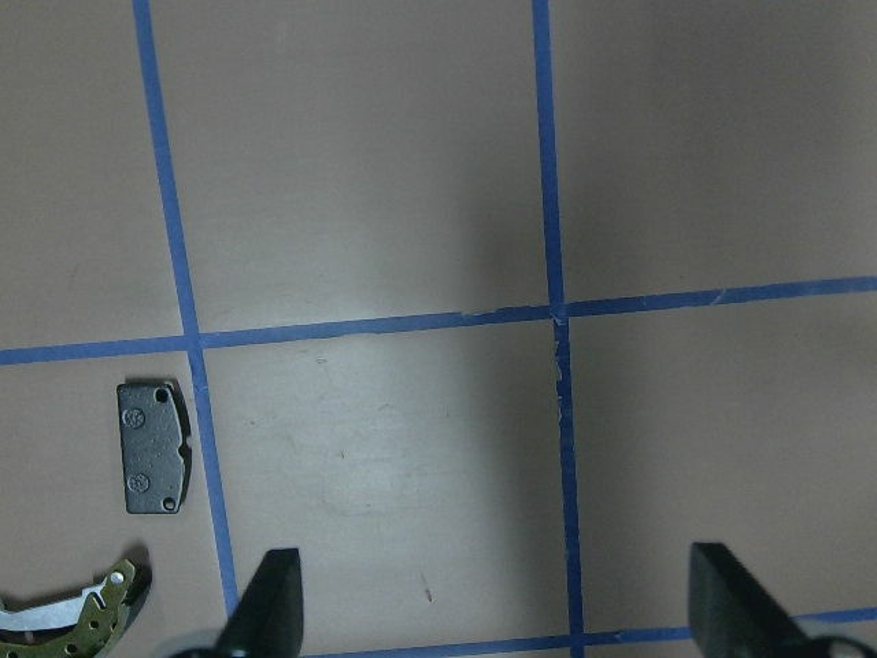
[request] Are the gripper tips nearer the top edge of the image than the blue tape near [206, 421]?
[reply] No.
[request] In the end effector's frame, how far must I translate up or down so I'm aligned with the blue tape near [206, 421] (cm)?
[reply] You'd move 3.3 centimetres down.
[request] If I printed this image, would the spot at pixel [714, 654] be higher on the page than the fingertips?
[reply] No.
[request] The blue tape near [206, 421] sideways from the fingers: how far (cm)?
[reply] Probably 17.3 centimetres to the left.
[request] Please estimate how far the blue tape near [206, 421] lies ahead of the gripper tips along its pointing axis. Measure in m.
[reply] That'd be 0.263 metres.
